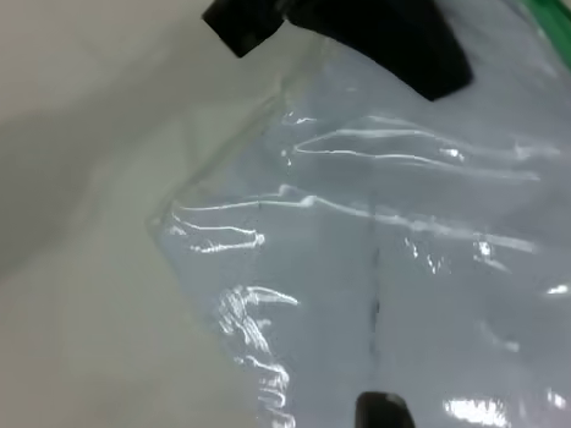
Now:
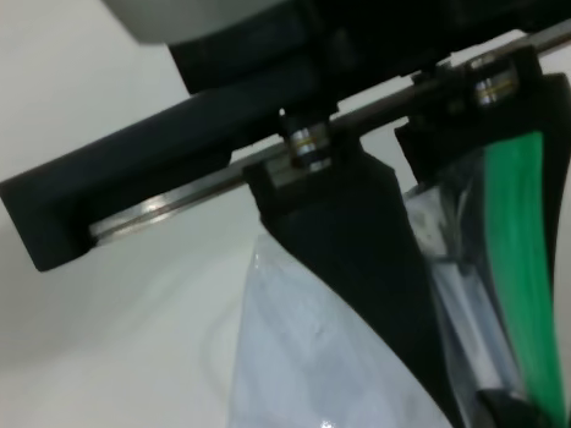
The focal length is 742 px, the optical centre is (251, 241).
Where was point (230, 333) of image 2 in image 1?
[172, 236]
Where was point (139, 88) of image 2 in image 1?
[32, 57]
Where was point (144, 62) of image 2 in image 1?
[30, 34]
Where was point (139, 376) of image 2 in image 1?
[102, 290]
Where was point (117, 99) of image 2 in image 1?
[13, 71]
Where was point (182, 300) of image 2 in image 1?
[123, 222]
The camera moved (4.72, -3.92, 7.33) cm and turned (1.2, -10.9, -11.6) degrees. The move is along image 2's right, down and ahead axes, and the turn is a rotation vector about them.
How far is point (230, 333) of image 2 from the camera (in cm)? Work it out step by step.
Match in image 1: (172, 236)
Lens distortion: small
Without the rotation = (172, 236) rotated by (-1.2, 10.9, 11.6) degrees = (314, 250)
Disparity in x = 314 - 230 = 84 px
Pixels from centre = 314 - 251 = 63 px
Depth = (focal length * move right - pixels from centre * move ahead) / disparity = (742 * 4.72 - 63 * 7.33) / 84 = (3502.24 - 461.79) / 84 = 3040.45 / 84 = 36.2 cm
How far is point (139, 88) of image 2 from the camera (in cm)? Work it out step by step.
Match in image 1: (32, 57)
Lens distortion: small
Without the rotation = (32, 57) rotated by (-1.2, 10.9, 11.6) degrees = (217, 54)
Disparity in x = 217 - 139 = 78 px
Pixels from centre = 217 - 251 = -34 px
Depth = (focal length * move right - pixels from centre * move ahead) / disparity = (742 * 4.72 - (-34) * 7.33) / 78 = (3502.24 - (-249.22)) / 78 = 3751.46 / 78 = 48.1 cm
